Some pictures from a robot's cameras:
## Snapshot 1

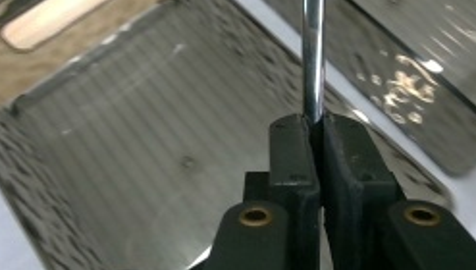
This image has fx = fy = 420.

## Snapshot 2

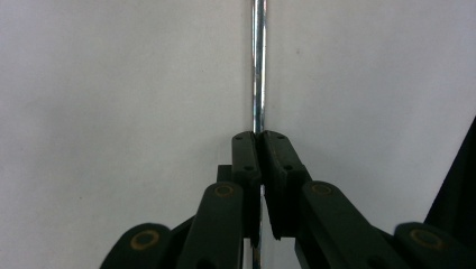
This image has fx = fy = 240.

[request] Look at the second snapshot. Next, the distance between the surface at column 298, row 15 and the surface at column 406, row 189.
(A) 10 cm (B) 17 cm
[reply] (A) 10 cm
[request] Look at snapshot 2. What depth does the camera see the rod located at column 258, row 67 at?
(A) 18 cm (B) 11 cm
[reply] (B) 11 cm
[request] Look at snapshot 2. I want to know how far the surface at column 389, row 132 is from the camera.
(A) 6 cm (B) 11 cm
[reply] (B) 11 cm
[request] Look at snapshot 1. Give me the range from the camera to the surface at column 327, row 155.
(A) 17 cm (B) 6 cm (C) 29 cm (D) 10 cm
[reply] (D) 10 cm
